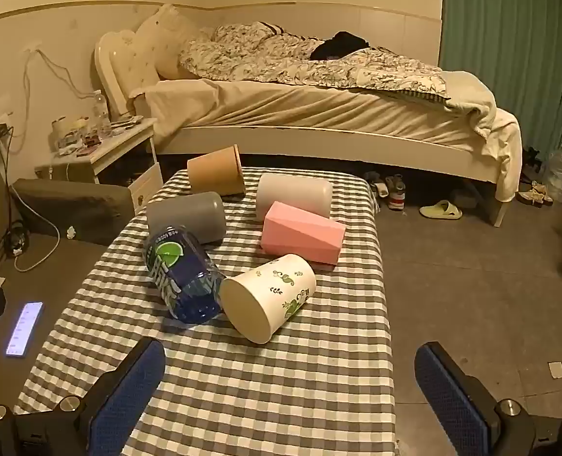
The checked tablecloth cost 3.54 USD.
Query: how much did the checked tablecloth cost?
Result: 3.54 USD
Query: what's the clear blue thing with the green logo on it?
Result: a plastic bottle
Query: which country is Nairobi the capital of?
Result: Nairobi is the capital of Kenya.
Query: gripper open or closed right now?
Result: It's open, with the two jaws wide apart.
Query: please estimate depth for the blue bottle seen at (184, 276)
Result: Around 0.278 m
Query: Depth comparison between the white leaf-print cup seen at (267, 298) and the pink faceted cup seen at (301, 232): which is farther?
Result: The pink faceted cup
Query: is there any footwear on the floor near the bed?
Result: Yes, there are shoes on the floor by the bed.
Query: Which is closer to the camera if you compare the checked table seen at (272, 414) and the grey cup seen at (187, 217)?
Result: The checked table
